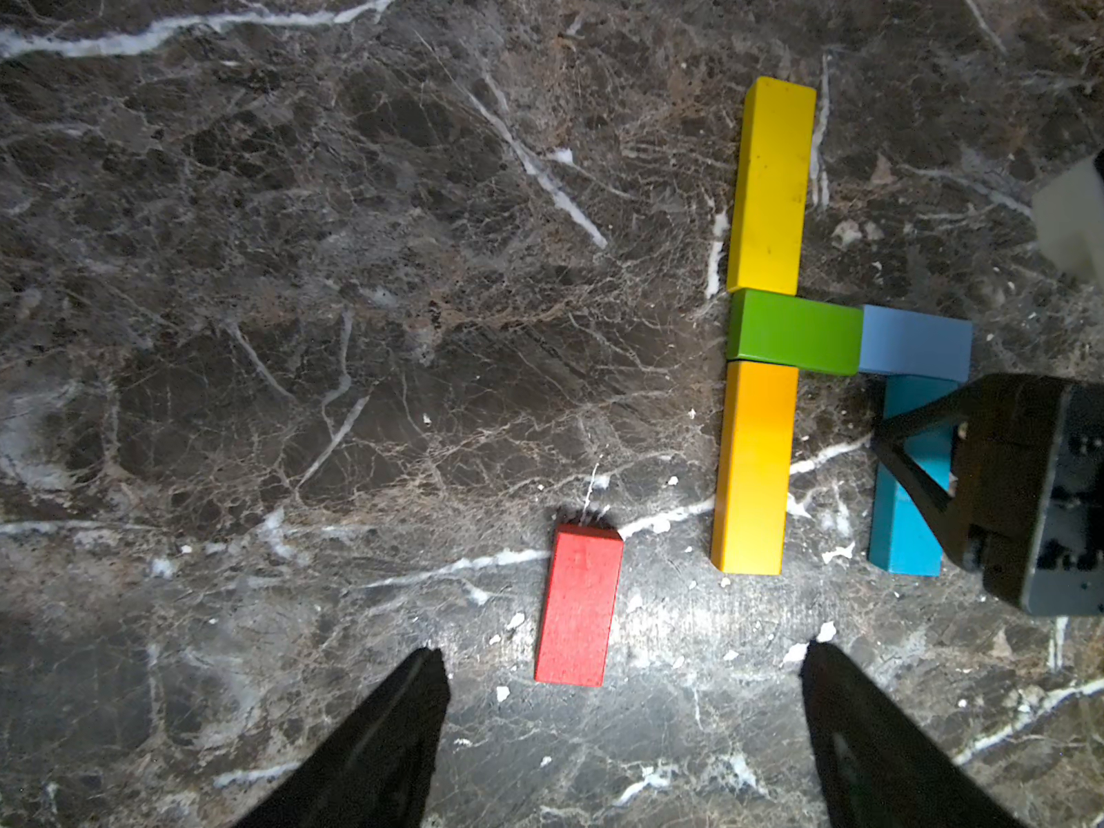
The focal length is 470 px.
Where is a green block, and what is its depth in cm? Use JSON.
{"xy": [789, 334], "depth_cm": 21.3}
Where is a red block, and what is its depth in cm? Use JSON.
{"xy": [580, 604], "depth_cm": 20.0}
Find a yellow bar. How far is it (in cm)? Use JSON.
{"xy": [774, 187], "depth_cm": 21.2}
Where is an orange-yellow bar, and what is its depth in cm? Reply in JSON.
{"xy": [755, 465], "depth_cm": 21.2}
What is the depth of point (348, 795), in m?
0.063
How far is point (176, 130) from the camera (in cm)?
18.7
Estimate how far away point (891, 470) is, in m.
0.205
